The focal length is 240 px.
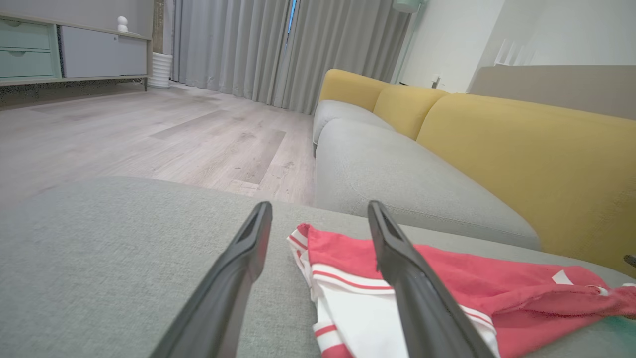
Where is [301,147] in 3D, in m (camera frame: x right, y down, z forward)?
(-0.125, -0.332, 1.937)

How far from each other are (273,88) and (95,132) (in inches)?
97.12

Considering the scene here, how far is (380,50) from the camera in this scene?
3221mm

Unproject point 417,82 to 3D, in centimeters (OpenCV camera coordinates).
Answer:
(103.0, -110.5, 247.5)

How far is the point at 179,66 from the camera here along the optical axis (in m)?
3.208

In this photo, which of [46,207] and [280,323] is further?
[46,207]

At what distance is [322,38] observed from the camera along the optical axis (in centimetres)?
314.0

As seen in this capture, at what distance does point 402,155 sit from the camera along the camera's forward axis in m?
0.864

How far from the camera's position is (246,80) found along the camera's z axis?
332.3 cm

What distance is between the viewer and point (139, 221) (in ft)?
0.824

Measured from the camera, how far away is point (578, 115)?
674 mm

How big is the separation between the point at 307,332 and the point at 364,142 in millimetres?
832

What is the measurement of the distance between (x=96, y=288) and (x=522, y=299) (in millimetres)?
359

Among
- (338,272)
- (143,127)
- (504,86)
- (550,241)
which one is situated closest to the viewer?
(338,272)

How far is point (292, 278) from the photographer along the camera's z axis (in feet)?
0.731

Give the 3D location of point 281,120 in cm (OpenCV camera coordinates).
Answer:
(-39.0, -75.7, 266.5)

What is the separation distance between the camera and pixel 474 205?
61.7 cm

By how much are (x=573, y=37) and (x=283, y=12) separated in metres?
2.915

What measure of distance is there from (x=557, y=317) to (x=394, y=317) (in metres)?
0.193

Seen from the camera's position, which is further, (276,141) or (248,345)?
(276,141)

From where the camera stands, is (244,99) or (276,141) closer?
(276,141)

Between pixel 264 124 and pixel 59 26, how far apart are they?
1.465 metres

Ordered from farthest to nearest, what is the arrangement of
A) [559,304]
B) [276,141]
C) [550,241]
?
[276,141]
[550,241]
[559,304]
